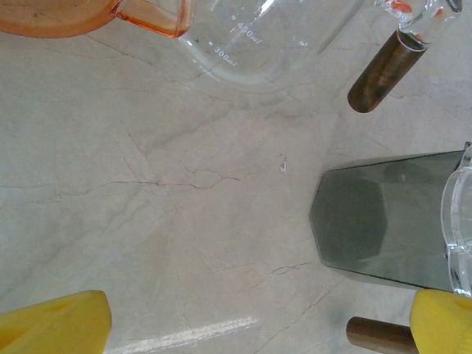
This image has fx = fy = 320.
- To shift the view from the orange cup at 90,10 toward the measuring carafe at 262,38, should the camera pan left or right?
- Right
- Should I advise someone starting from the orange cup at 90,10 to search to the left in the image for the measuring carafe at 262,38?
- No
